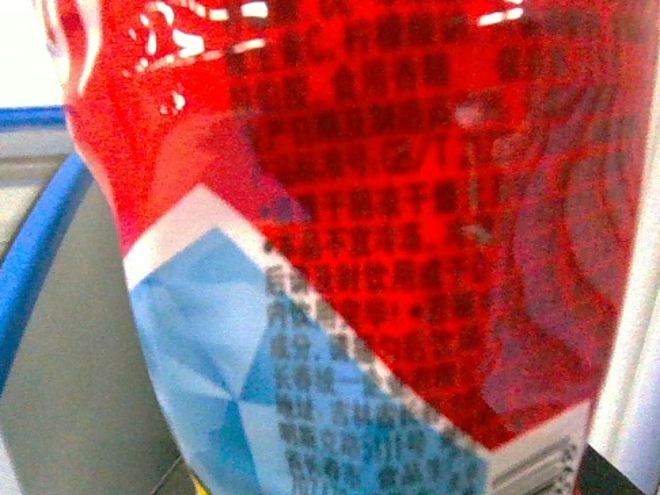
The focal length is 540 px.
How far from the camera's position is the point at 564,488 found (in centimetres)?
6.8

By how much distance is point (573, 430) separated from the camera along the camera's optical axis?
6.9cm

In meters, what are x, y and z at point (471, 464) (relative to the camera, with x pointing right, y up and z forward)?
(0.016, -0.025, 0.061)

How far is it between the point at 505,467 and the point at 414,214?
0.107 feet

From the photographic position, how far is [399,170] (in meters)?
0.06

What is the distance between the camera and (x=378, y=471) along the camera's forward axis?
59 mm

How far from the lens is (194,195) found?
58 millimetres

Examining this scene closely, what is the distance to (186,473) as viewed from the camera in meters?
0.07

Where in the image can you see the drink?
(371, 237)

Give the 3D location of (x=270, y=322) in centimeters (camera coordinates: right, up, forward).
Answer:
(-0.6, -0.8, 5.9)

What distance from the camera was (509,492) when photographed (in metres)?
0.06

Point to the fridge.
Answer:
[57, 444]

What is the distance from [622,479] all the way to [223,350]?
0.05 meters

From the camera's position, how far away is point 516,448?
64 mm

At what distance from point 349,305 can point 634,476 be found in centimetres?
46.9
